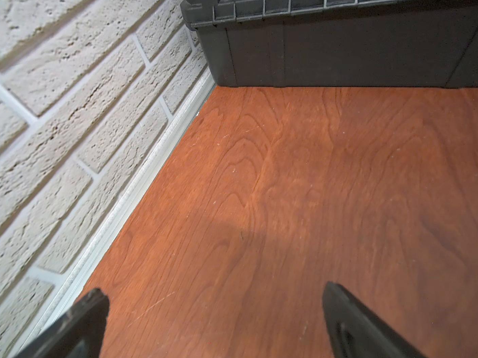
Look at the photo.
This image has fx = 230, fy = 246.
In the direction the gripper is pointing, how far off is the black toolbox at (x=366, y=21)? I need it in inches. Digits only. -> 7.6
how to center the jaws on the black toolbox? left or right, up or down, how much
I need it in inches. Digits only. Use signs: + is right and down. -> (5.7, -4.1)
